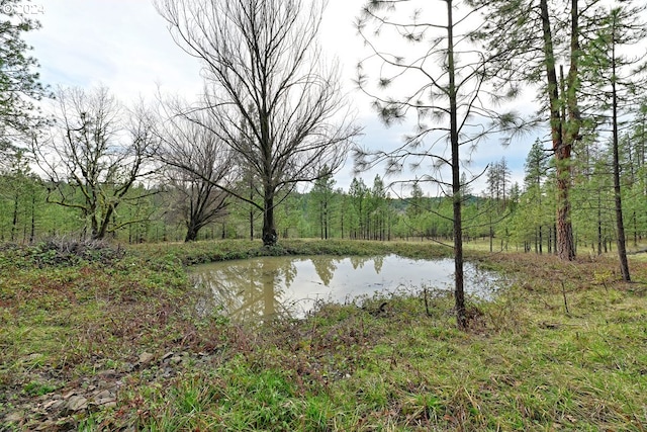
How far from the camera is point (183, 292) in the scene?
5949 millimetres

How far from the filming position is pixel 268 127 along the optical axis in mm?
11250

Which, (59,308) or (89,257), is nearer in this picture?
(59,308)

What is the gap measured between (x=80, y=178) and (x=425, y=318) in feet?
49.2

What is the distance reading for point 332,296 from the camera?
20.4 ft

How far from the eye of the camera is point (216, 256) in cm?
1056

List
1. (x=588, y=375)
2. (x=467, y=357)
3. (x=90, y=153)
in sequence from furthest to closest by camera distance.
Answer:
(x=90, y=153) → (x=467, y=357) → (x=588, y=375)

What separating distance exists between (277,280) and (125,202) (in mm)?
9748

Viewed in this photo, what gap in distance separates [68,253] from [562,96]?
1199 cm

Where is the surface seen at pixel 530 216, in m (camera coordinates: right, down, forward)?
(15.96, 0.00, 21.02)

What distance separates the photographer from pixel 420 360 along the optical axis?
2.89 m

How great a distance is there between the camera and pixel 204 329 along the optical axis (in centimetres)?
380

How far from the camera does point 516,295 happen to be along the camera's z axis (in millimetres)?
5660

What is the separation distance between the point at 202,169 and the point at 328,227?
19.4 meters

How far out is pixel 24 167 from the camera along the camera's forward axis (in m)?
10.6

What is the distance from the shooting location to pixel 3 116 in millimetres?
8375

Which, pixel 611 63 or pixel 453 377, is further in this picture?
pixel 611 63

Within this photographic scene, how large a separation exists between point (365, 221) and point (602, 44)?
26498 millimetres

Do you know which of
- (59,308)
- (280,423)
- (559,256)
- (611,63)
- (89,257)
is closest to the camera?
(280,423)

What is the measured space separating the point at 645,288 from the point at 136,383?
26.6ft

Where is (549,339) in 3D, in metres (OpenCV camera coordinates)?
(2.63, 1.44, 3.17)

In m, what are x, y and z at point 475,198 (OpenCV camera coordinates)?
(2.14, -0.24, 3.84)

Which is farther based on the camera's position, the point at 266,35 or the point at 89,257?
the point at 266,35
